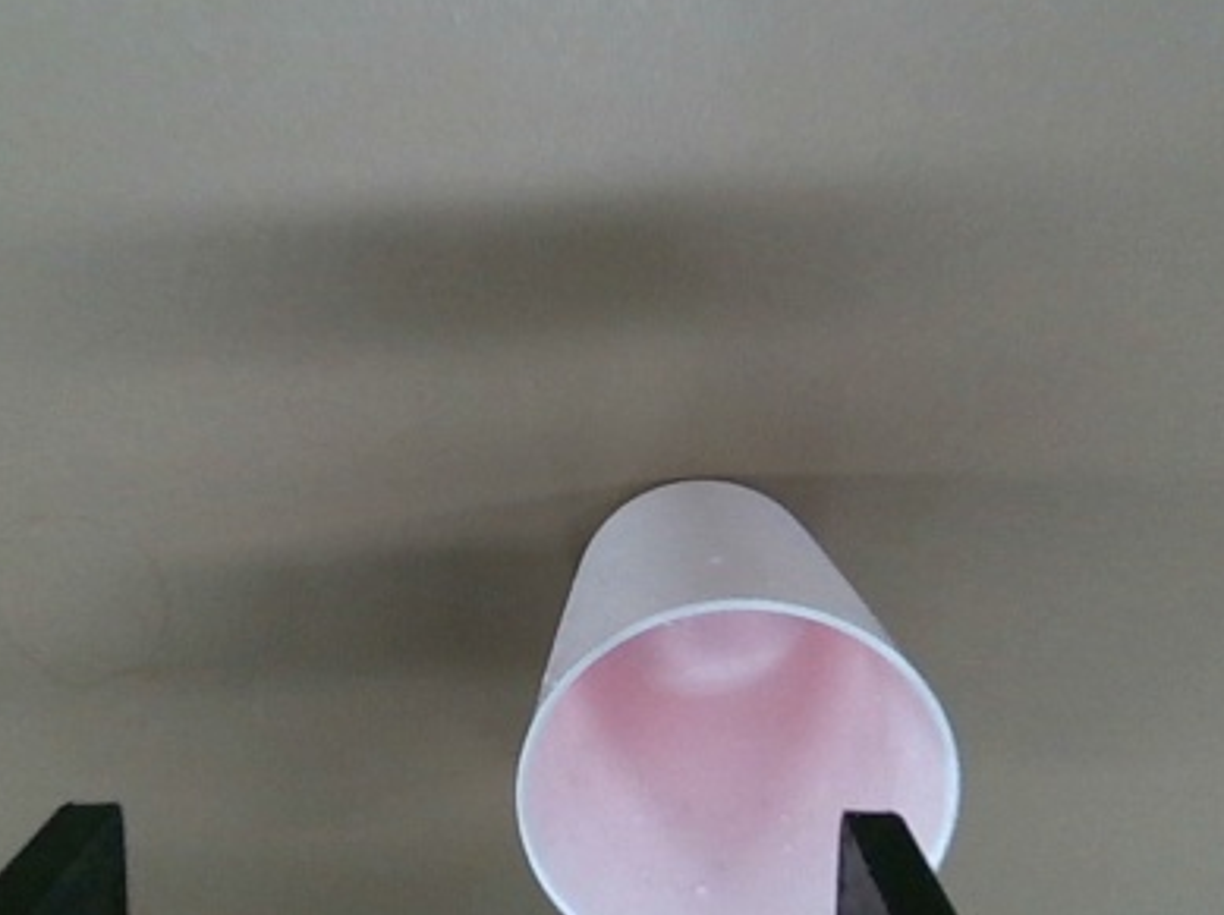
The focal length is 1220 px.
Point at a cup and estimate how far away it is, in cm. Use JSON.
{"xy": [731, 702], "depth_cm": 28.9}
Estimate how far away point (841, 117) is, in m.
0.26
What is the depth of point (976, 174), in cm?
25.9
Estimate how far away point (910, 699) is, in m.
0.22
